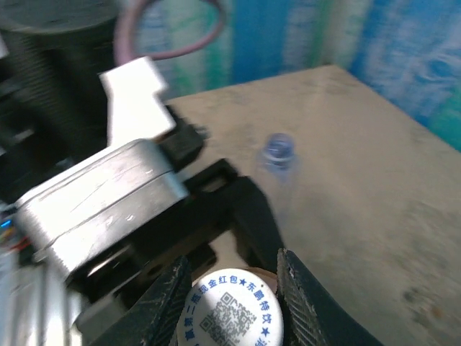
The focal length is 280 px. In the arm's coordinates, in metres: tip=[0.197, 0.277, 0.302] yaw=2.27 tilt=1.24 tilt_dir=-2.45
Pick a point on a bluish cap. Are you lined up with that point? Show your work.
Bluish cap: at (277, 144)
Going straight down, the gripper lands: below the picture
Offset right in the picture: about 0.050 m
Offset up in the picture: about 0.202 m
Picture right, in the arm's axes = (cos(yaw), sin(yaw)) = (cos(2.27), sin(2.27)) = (-0.644, 0.765)
Picture up, in the arm's axes = (-sin(yaw), cos(yaw)) = (-0.765, -0.644)
Move = offset right * picture right + offset up * picture up = 0.050 * (-0.644, 0.765) + 0.202 * (-0.765, -0.644) = (-0.187, -0.092) m
New position = tip + move = (0.197, 0.277) + (-0.187, -0.092) = (0.010, 0.185) m
Distance to move = sqrt((-0.187)^2 + (-0.092)^2) = 0.208 m
Lined up (within 0.02 m)? 0.208 >= 0.02, so no
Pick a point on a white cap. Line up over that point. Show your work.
White cap: at (230, 311)
Going straight down, the gripper lands: below the picture
Offset right in the picture: about -0.001 m
Offset up in the picture: about -0.021 m, after correcting for the viewing angle (in raw pixels, the point is above the landing spot)
Picture right, in the arm's axes = (cos(yaw), sin(yaw)) = (cos(2.27), sin(2.27)) = (-0.644, 0.765)
Picture up, in the arm's axes = (-sin(yaw), cos(yaw)) = (-0.765, -0.644)
Move = offset right * picture right + offset up * picture up = -0.001 * (-0.644, 0.765) + (-0.021) * (-0.765, -0.644) = (0.017, 0.013) m
New position = tip + move = (0.197, 0.277) + (0.017, 0.013) = (0.214, 0.290) m
Distance to move = sqrt(0.017^2 + 0.013^2) = 0.021 m
Lined up already (within 0.02 m)? 0.021 >= 0.02, so no
